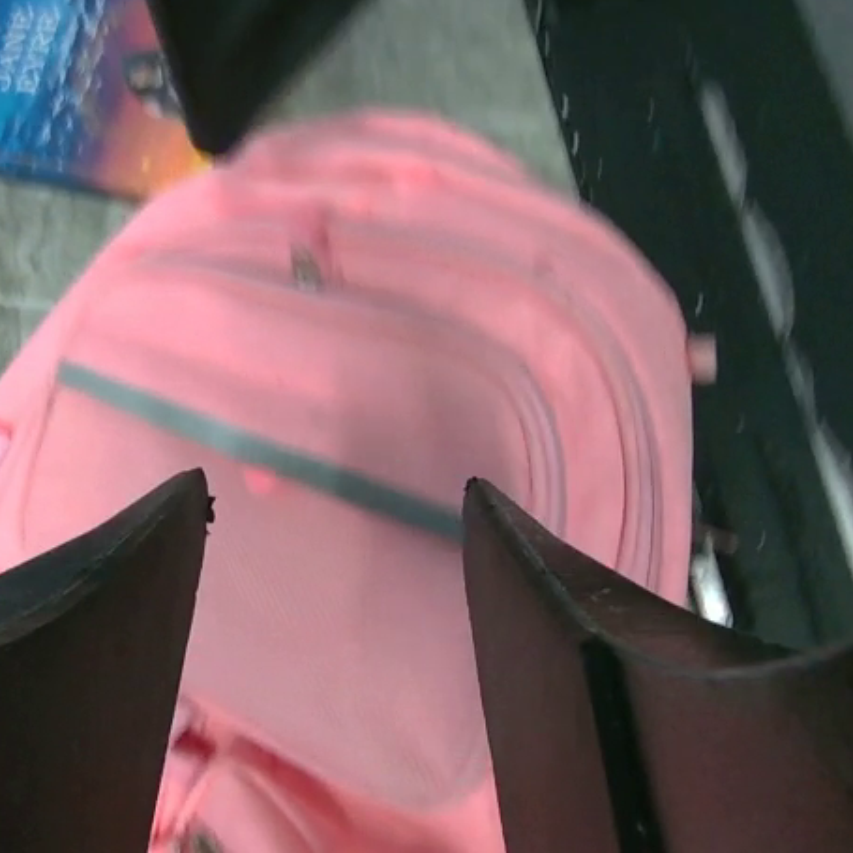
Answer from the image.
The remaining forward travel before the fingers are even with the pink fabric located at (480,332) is 9.7 cm.
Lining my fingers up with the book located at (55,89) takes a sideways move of 17.5 cm to the left.
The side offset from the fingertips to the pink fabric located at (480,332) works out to 4.4 cm to the right.
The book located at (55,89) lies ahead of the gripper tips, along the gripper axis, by 32.3 cm.
